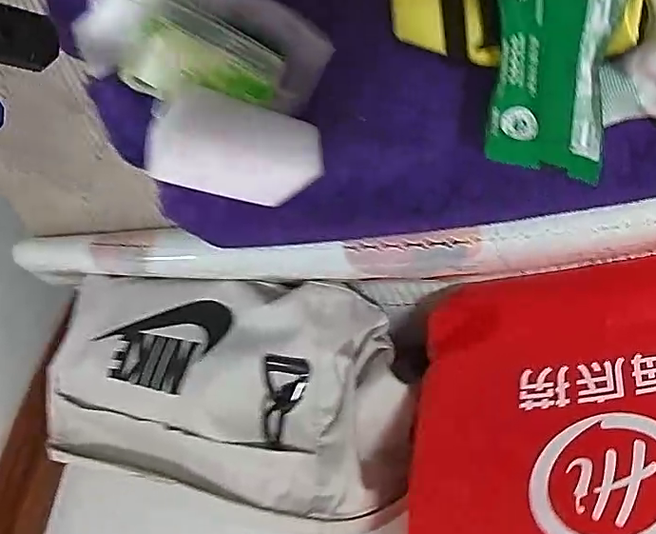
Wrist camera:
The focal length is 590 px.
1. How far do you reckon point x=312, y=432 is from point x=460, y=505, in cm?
Somewhere around 11.9 cm.
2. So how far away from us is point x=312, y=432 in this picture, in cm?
That's 38.9 cm.
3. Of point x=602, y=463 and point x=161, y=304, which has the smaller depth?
Point x=602, y=463 is nearer.
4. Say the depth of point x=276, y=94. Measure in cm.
Roughly 30.3 cm.
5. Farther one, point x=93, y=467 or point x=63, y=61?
Point x=93, y=467 is more distant.
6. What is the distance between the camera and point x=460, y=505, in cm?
I'd estimate 30.2 cm.
